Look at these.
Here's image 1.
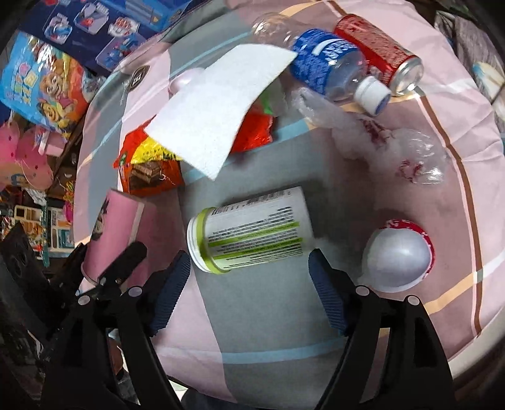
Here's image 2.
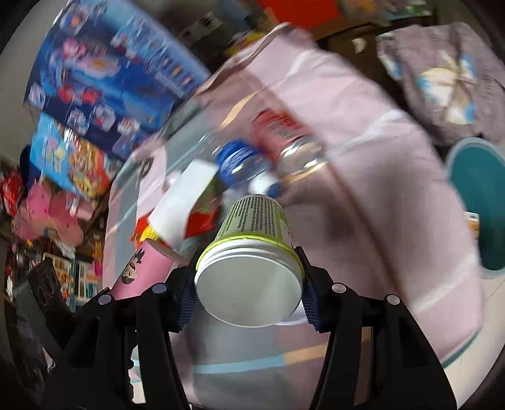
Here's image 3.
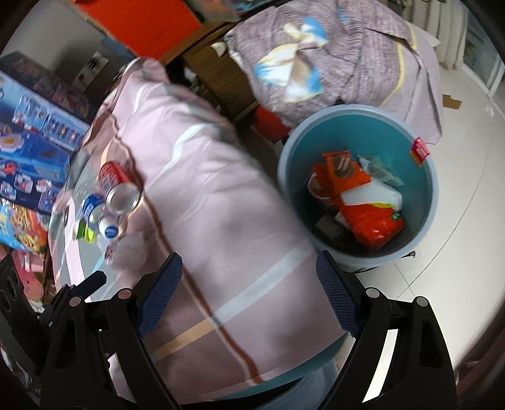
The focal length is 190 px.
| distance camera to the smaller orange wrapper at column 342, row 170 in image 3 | 28.9 cm |
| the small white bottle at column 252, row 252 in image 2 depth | 7.5 cm |
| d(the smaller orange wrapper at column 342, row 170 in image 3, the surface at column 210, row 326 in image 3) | 29.3 cm |
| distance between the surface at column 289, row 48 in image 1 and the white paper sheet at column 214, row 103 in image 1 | 8.4 cm |
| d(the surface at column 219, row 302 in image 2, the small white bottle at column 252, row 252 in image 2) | 3.3 cm |
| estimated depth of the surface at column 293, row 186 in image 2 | 24.1 cm |
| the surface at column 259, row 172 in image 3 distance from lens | 22.1 cm |
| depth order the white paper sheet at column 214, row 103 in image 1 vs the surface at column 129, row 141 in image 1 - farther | the surface at column 129, row 141 in image 1 |
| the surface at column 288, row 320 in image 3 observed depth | 14.8 cm |
